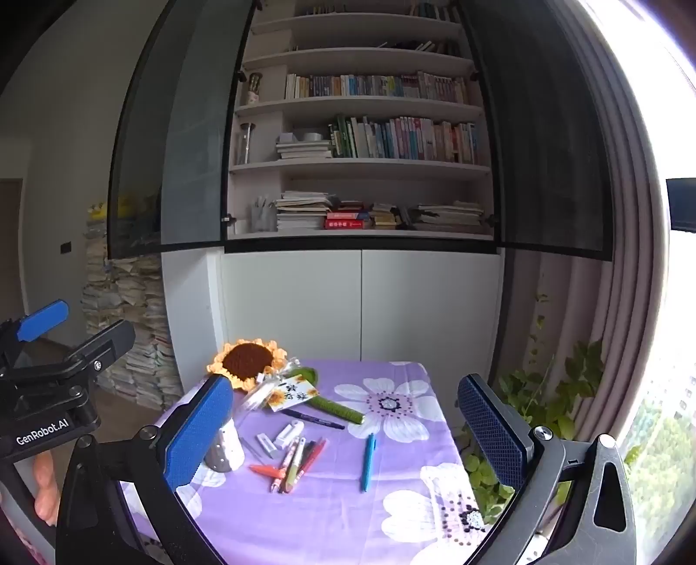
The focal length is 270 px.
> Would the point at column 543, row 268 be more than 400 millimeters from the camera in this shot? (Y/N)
Y
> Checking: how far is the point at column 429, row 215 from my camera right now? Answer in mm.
1001 millimeters
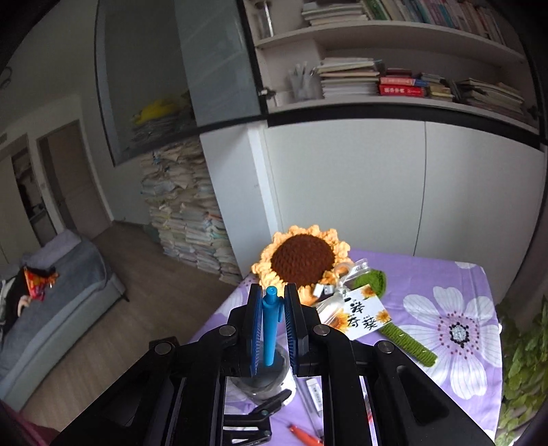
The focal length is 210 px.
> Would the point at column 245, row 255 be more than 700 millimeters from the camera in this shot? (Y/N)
Y
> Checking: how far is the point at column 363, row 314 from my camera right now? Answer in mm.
315 millimeters
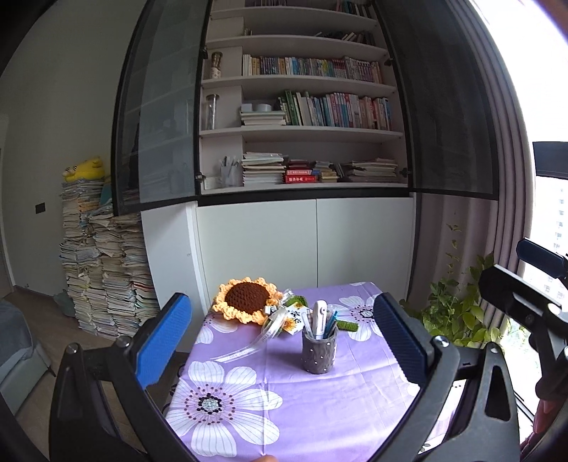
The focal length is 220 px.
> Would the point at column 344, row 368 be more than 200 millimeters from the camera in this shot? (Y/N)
Y
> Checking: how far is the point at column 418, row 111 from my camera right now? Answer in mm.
808 millimeters
